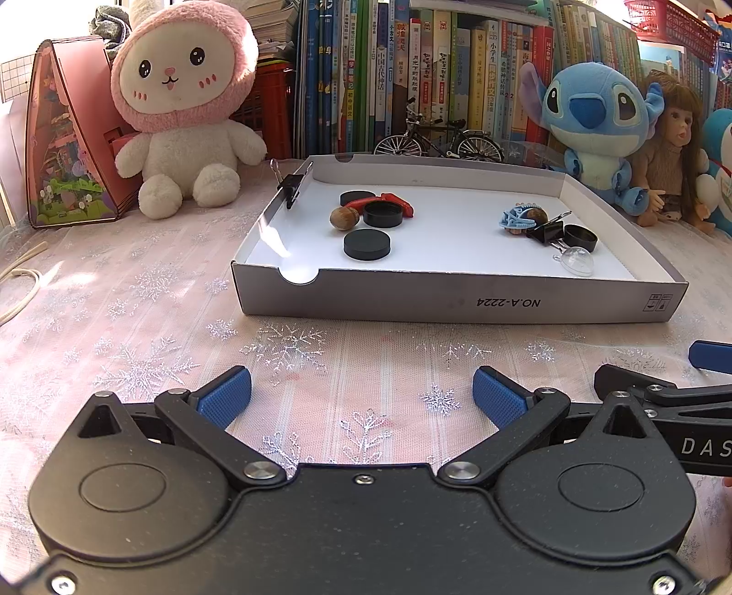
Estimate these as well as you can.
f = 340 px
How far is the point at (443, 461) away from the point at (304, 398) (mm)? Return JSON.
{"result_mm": 66}
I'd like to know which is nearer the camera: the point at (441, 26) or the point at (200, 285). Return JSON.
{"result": "point at (200, 285)"}
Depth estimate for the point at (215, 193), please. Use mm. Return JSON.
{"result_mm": 305}
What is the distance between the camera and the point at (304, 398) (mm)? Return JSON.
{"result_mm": 146}
